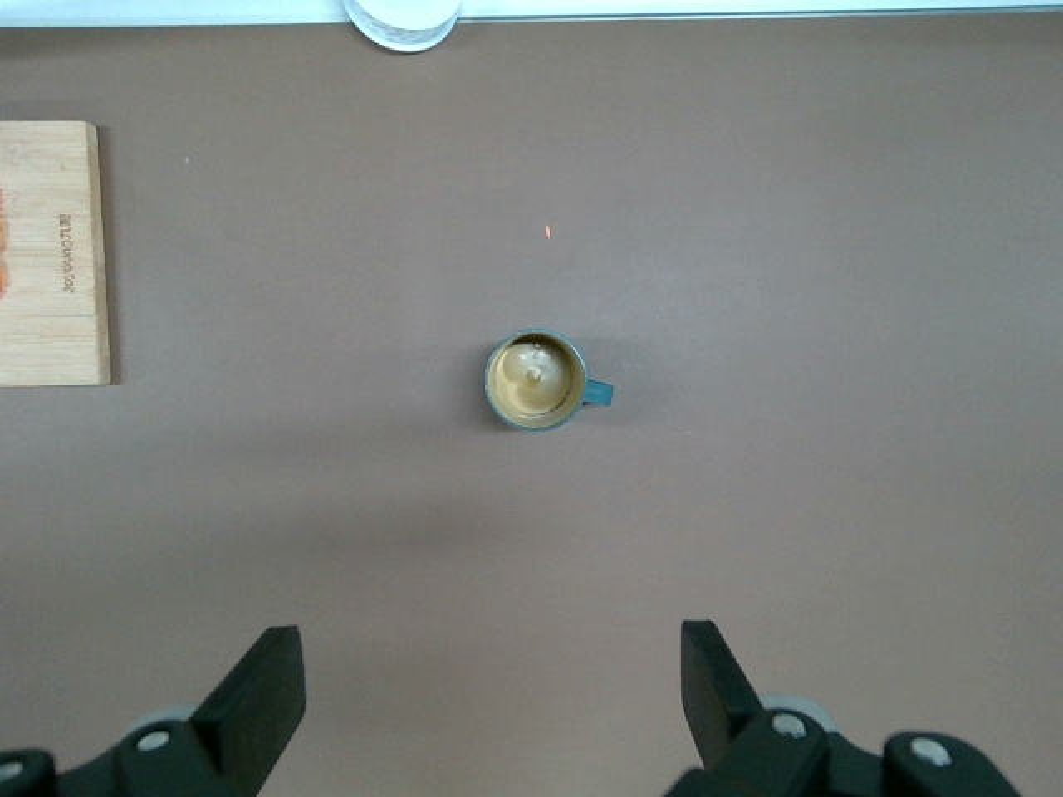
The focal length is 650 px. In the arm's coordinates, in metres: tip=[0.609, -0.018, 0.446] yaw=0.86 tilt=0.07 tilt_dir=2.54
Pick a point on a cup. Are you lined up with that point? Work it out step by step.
Cup: at (537, 379)
Where the gripper would land: (523, 443)
Gap right in the image ≈ 0.014 m
Gap up in the image ≈ 0.059 m
Image right, in the arm's axes = (cos(yaw), sin(yaw)) = (cos(0.86), sin(0.86)) = (0.652, 0.758)
Image up, in the arm's axes = (-sin(yaw), cos(yaw)) = (-0.758, 0.652)
Move = gap right · image right + gap up · image up = 0.014 · (0.652, 0.758) + 0.059 · (-0.758, 0.652) = (-0.036, 0.049) m
Goal = tip + move = (0.609, -0.018) + (-0.036, 0.049) = (0.573, 0.031) m
Length of the move = √((-0.036)² + 0.049²) = 0.061 m
Lined up (within 0.02 m)? 0.061 ≥ 0.02, so no
